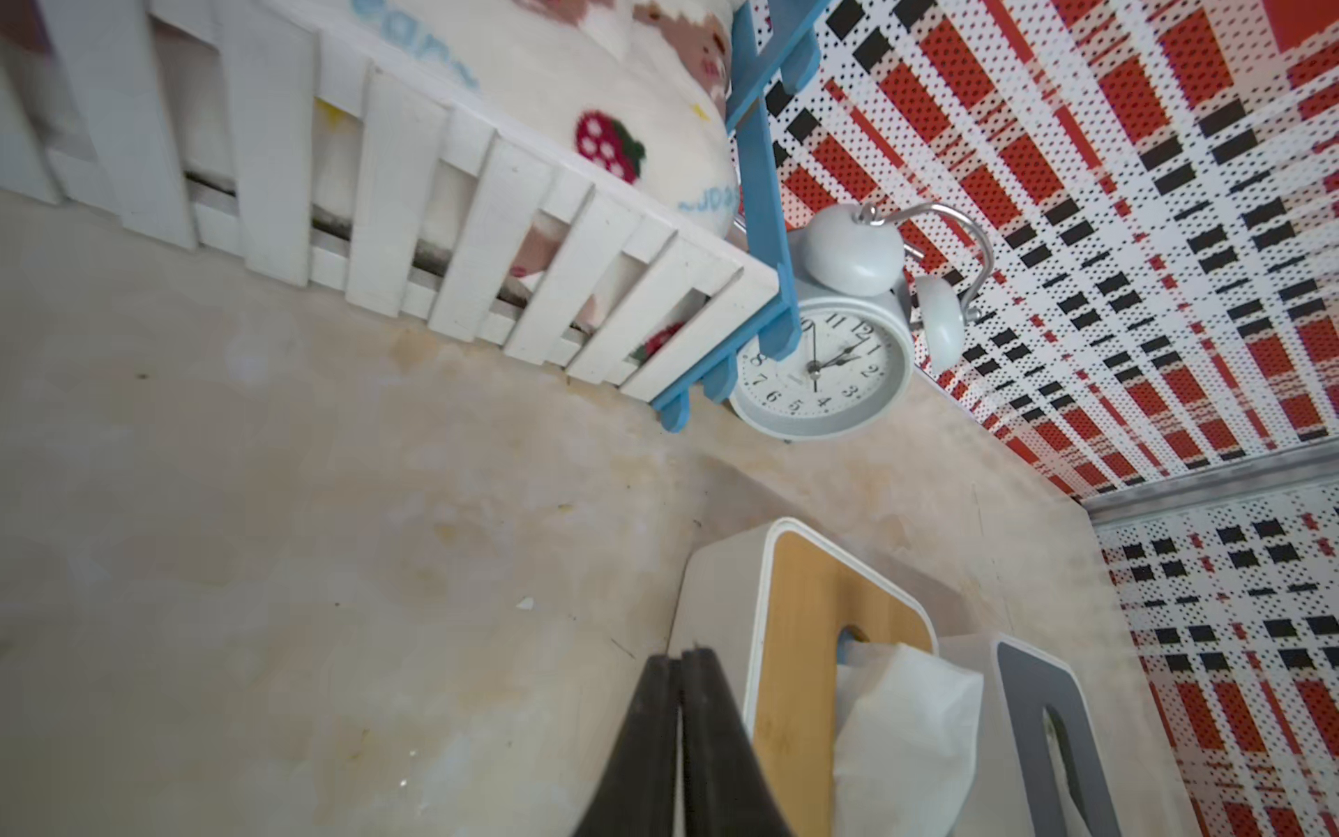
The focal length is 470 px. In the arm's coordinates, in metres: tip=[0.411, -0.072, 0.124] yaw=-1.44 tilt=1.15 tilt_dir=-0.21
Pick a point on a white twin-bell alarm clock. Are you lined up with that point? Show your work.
White twin-bell alarm clock: pixel (820, 393)
Spot straight below the gripper: (495, 703)
Error right in the picture ≈ 0.146 m
Error up in the picture ≈ 0.154 m
Picture right, in the arm's axes = (cos(yaw), sin(yaw)) = (cos(-1.44), sin(-1.44)) = (0.130, -0.991)
Picture up, in the arm's axes = (-sin(yaw), cos(yaw)) = (0.991, 0.130)
Move = error right × picture right + error up × picture up = 0.146 × (0.130, -0.991) + 0.154 × (0.991, 0.130) = (0.172, -0.125) m
Target = tip + move = (0.411, -0.072) + (0.172, -0.125) = (0.583, -0.197) m
Distance to move = √(0.172² + (-0.125)²) = 0.213 m
Lined up (within 0.02 m)? 0.213 ≥ 0.02, so no
